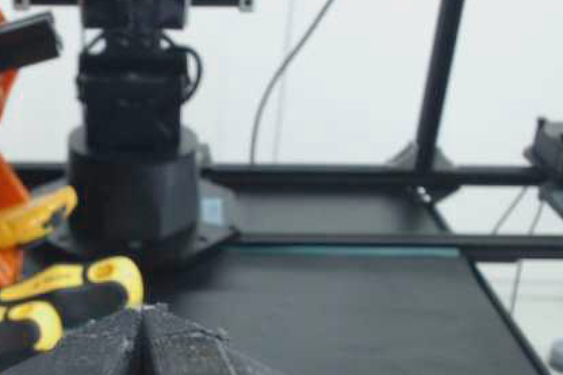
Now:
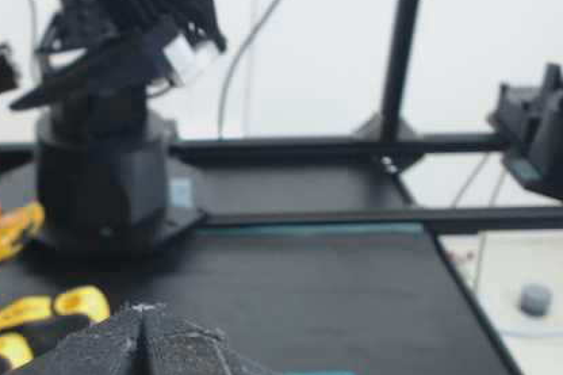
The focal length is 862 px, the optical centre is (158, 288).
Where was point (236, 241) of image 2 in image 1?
[267, 259]
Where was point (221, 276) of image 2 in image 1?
[251, 292]
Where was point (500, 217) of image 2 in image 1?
[539, 244]
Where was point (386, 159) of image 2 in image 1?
[420, 189]
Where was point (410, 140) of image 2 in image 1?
[446, 171]
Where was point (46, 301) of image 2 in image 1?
[78, 269]
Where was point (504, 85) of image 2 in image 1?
[541, 119]
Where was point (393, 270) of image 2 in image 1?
[428, 292]
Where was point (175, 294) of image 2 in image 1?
[205, 307]
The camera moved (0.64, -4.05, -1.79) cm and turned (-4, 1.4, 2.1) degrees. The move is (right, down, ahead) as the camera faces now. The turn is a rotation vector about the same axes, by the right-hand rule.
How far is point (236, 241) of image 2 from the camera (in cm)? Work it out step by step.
Match in image 1: (267, 259)
Lens distortion: small
Corrected for the turn = (267, 259) rotated by (4, -1.4, -2.1) degrees = (244, 195)
Disparity in y = 195 − 241 = -46 px
Pixels from centre = 195 − 288 = -93 px
Depth = (focal length × move down − pixels from centre × move ahead) / disparity = (862 × (-4.05) − (-93) × (-1.79)) / (-46) = (-3491.1 − 166.47) / (-46) = -3657.57 / (-46) = 79.5 cm
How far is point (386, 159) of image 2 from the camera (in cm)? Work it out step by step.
Match in image 1: (420, 189)
Lens distortion: small
Corrected for the turn = (420, 189) rotated by (4, -1.4, -2.1) degrees = (395, 119)
Disparity in y = 119 − 159 = -40 px
Pixels from centre = 119 − 288 = -169 px
Depth = (focal length × move down − pixels from centre × move ahead) / disparity = (862 × (-4.05) − (-169) × (-1.79)) / (-40) = (-3491.1 − 302.51) / (-40) = -3793.61 / (-40) = 94.8 cm
